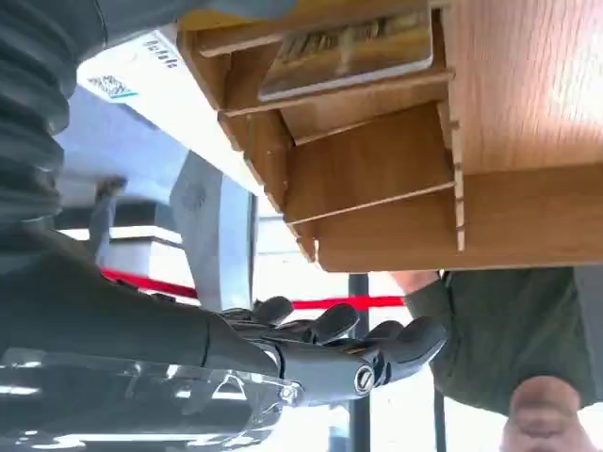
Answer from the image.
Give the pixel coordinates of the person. column 512, row 349
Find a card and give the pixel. column 346, row 52
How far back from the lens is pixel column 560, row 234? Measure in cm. approx. 22.6 centimetres
